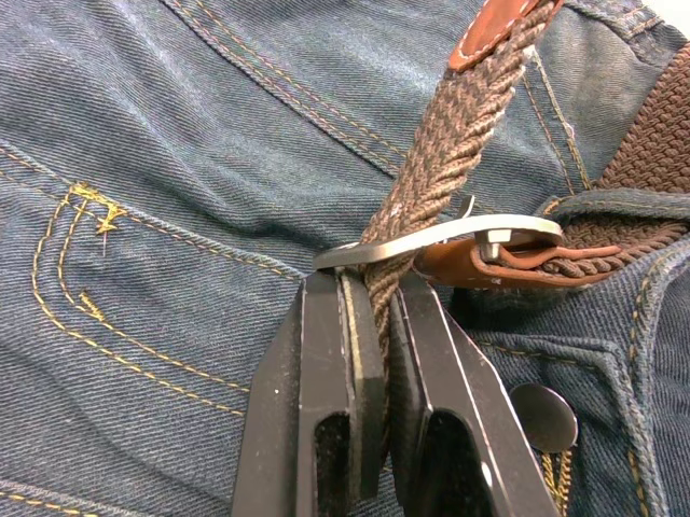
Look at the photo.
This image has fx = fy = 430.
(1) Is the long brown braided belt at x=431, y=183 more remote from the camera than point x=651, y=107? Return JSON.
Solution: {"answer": false}
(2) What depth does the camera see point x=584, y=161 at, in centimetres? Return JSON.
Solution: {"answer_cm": 17.0}
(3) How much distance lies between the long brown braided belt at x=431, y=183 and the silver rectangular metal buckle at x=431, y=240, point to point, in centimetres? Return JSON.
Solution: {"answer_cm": 1.0}
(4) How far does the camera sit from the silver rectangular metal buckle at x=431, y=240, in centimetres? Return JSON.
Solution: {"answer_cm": 6.8}
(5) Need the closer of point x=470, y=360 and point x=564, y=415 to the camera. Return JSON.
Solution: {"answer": "point x=470, y=360"}
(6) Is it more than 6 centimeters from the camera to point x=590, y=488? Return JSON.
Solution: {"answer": true}
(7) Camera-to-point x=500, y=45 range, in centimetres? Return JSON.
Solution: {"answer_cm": 7.5}
